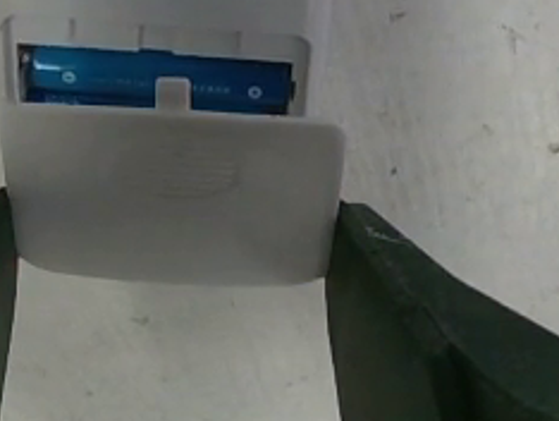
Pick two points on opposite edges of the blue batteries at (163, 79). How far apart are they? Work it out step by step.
Physical size ≈ 4.4 cm
Edges: (21, 73), (293, 86)
Apparent size = sqrt((293 - 21)^2 + (86 - 73)^2) = 272 px
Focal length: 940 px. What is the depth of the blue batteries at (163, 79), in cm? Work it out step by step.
Distance = focal length * physical size / apparent size = 940 * 4.4 / 272 = 15.2 cm
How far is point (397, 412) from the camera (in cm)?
10.0
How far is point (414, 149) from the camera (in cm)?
17.2
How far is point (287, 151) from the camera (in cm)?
13.3
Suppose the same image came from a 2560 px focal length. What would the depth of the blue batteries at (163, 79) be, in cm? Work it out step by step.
Distance = focal length * physical size / apparent size = 2560 * 4.4 / 272 = 41.4 cm
